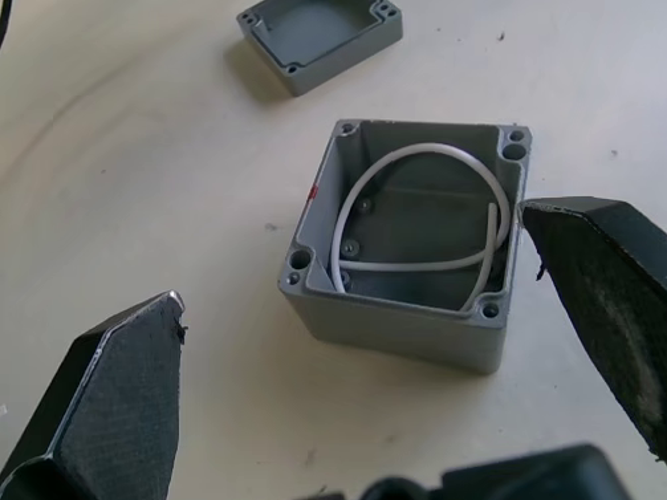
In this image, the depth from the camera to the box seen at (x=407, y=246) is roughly 19.5 cm.
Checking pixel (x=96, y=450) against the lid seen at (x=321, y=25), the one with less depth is pixel (x=96, y=450).
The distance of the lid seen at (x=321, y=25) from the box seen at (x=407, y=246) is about 15.8 cm.
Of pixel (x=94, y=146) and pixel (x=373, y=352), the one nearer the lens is pixel (x=373, y=352).
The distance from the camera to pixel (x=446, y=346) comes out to 16.3 cm.
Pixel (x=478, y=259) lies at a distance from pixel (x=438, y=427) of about 5.8 cm.
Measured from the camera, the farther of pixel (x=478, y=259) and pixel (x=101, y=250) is pixel (x=101, y=250).
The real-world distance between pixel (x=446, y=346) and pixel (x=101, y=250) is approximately 17.1 cm.
